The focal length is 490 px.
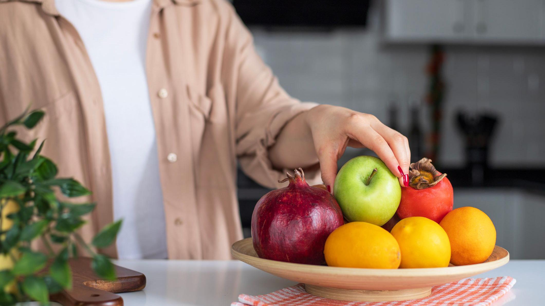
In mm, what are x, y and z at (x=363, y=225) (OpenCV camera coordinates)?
(103, 82, 556)

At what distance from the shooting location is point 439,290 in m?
0.64

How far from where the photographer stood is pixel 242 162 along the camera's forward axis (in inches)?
48.1

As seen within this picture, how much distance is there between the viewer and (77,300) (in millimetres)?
526

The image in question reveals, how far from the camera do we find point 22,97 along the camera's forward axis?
1.07 m

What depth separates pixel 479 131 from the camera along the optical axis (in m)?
2.85

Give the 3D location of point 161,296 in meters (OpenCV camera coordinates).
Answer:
(-0.15, 0.19, 0.66)

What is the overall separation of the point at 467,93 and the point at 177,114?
95.7 inches

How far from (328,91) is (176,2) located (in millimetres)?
1990

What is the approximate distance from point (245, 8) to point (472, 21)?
128 cm

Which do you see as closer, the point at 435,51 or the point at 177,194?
the point at 177,194

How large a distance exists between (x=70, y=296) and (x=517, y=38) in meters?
2.91

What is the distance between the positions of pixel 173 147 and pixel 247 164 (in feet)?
0.60

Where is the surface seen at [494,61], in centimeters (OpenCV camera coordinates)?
(137, -56, 305)

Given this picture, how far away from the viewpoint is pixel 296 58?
3.03 metres

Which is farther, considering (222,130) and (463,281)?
(222,130)

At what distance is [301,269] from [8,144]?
1.02 feet

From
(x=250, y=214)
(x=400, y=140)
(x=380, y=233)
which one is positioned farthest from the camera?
(x=250, y=214)

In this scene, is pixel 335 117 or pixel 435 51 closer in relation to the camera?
pixel 335 117

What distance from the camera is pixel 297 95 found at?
3.07 meters

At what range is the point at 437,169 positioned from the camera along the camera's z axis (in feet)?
9.39

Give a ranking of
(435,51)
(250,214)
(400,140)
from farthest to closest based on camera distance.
(435,51)
(250,214)
(400,140)

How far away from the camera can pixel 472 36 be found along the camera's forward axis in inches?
110
